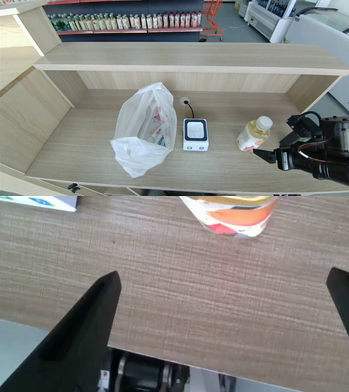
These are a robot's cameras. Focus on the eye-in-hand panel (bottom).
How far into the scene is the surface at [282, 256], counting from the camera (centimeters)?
24.4cm
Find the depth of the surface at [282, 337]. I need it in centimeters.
24.8cm
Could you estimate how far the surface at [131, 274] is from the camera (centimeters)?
27.8cm
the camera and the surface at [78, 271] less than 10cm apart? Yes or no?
no
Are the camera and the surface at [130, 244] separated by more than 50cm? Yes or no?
no
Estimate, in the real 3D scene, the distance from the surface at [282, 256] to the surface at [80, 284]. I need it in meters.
0.211m
